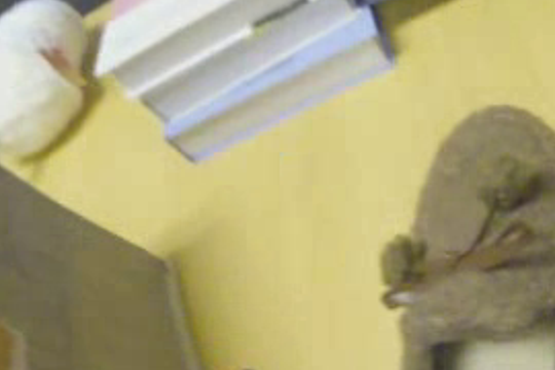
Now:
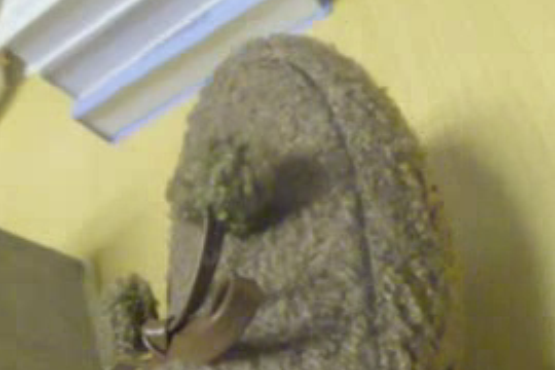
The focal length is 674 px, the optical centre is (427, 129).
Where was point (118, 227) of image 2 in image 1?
[198, 233]
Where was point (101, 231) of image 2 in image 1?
[182, 235]
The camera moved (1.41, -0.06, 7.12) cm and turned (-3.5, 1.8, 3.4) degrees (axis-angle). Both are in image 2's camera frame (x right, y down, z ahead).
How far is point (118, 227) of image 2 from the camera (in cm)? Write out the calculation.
In image 1: (198, 233)
Lens distortion: too large to triangulate
Depth by eye ~ 34.3 cm
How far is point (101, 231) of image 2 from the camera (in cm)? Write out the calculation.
In image 1: (182, 235)
Lens distortion: too large to triangulate
Depth by eye ~ 34.8 cm
